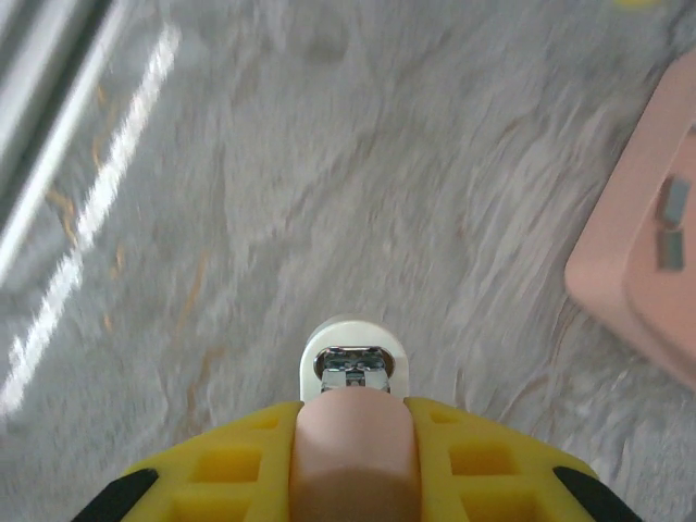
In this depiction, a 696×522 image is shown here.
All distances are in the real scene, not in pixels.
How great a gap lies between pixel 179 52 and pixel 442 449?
0.184 meters

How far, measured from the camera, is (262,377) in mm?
179

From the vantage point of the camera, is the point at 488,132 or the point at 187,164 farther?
the point at 488,132

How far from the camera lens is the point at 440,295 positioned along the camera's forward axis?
203 millimetres

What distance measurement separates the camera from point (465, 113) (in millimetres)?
213

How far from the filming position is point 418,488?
6.0 cm

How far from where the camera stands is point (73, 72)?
0.555ft

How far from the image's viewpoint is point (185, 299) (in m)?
0.173

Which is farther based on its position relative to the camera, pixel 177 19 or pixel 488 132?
pixel 488 132

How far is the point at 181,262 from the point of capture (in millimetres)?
173

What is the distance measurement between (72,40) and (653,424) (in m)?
0.337

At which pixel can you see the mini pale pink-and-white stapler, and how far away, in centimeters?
(350, 435), 6.8 centimeters

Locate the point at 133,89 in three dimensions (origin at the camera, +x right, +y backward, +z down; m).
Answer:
(-0.089, -0.173, -0.071)

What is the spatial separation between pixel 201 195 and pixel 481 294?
0.137 m

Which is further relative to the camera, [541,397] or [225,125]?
[541,397]

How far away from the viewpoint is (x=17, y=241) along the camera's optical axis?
159 millimetres

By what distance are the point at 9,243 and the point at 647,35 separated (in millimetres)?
343

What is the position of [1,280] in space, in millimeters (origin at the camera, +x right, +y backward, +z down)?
(-130, -157, 7)
